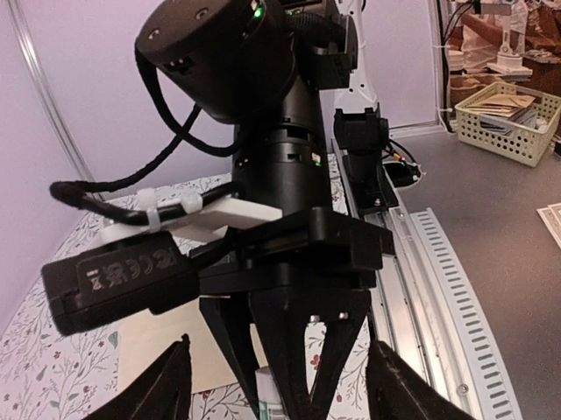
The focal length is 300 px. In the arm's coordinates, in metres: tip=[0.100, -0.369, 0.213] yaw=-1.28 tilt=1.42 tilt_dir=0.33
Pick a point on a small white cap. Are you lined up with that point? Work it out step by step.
Small white cap: at (267, 393)
Going straight down, the gripper lands at: (295, 387)
Error right in the picture ~ -0.014 m
Error up in the picture ~ 0.002 m
Picture right, in the arm's axes = (cos(yaw), sin(yaw)) = (cos(-1.28), sin(-1.28)) = (0.287, -0.958)
Picture up, in the arm's axes = (-sin(yaw), cos(yaw)) = (0.958, 0.287)
Move = error right * picture right + error up * picture up = -0.014 * (0.287, -0.958) + 0.002 * (0.958, 0.287) = (-0.002, 0.014) m
Target = tip + move = (0.100, -0.369) + (-0.002, 0.014) = (0.098, -0.355) m
Distance to move = sqrt((-0.002)**2 + 0.014**2) = 0.014 m
Lined up (within 0.02 m)? 0.014 < 0.02, so yes
